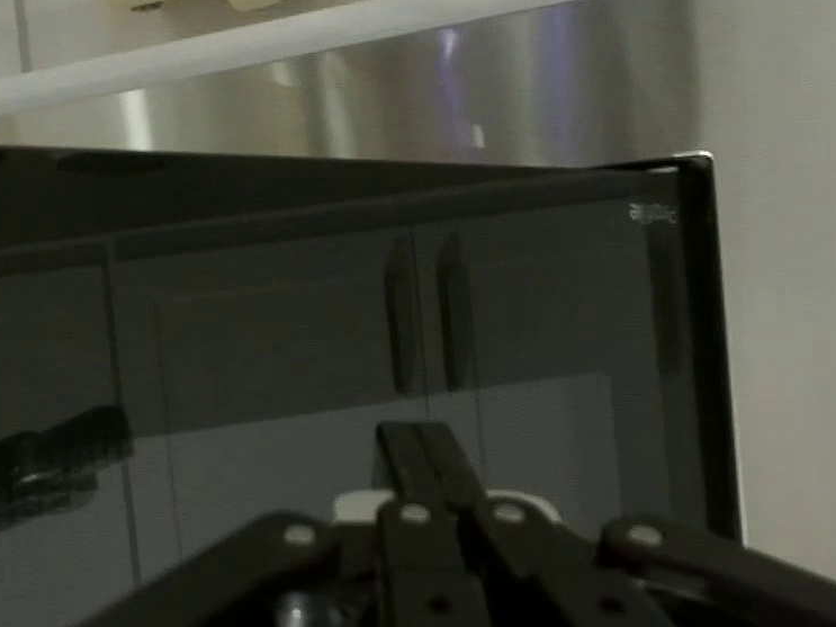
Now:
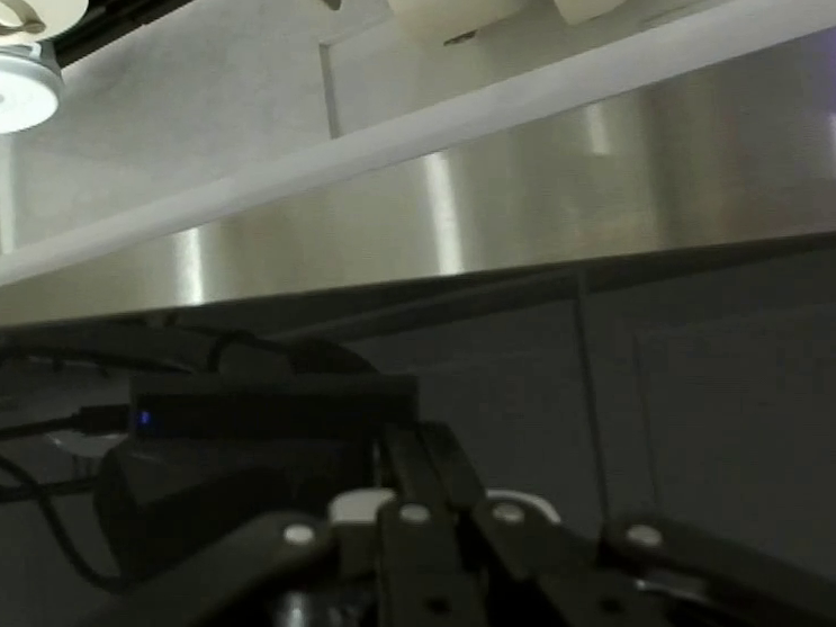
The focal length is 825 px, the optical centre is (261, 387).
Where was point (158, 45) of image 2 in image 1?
out of view
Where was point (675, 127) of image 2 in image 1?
[267, 99]
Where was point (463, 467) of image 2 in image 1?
on the gripper
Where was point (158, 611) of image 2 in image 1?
on the gripper
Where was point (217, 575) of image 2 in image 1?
on the gripper
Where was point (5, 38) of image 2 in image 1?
out of view
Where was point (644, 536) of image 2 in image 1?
on the gripper
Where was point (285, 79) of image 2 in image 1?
out of view
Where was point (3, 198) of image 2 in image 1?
out of view
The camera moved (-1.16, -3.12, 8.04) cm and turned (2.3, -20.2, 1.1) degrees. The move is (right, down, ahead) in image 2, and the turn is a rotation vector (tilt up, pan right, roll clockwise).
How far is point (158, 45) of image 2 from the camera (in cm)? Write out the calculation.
Match in image 1: out of view, so can't triangulate
Depth ≈ 126.4 cm
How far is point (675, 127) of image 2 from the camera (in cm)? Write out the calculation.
Match in image 1: (267, 99)
Lens distortion: small
Without the rotation = (267, 99) rotated by (-2.3, 20.2, -1.1) degrees = (563, 115)
Disparity in x = 563 - 675 = -112 px
Pixels from centre = 563 - 261 = 302 px
Depth = (focal length · move right - pixels from centre · move ahead) / disparity = (825 · (-1.16) - 302 · 8.04) / (-112) = (-957 - 2428.08) / (-112) = -3385.08 / (-112) = 30.2 cm
